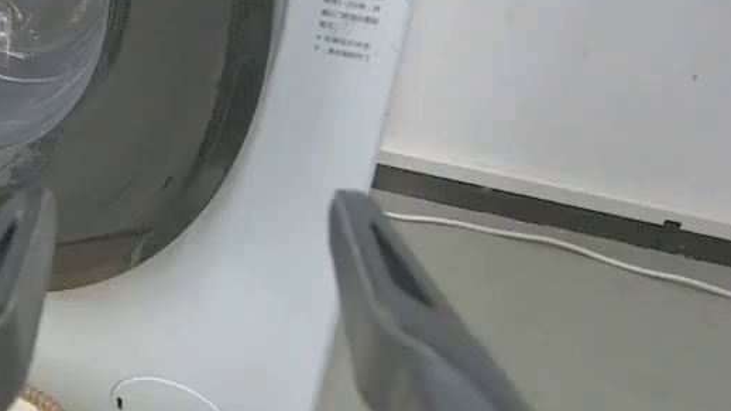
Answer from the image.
<question>Which of the two, the spot at pixel x=257, y=218 or the spot at pixel x=575, y=105, is further from the camera?</question>
<answer>spot at pixel x=575, y=105</answer>
<question>what is distance between the spot at pixel x=308, y=44 and the spot at pixel x=218, y=164
I need it in inches.</question>
<answer>3.1</answer>
<question>Who is nearer to the camera, the spot at pixel x=645, y=89 or the spot at pixel x=359, y=62?</question>
<answer>spot at pixel x=359, y=62</answer>
<question>Can you tell how far the spot at pixel x=558, y=408 is from the camera? I need it in inches.</question>
<answer>31.9</answer>
<question>Camera distance of the spot at pixel x=308, y=44? I need it in inches.</question>
<answer>14.3</answer>
<question>How far apart are the spot at pixel x=359, y=62 and the spot at pixel x=558, y=408 in real space, point to point? I need it in inches.</question>
<answer>22.2</answer>
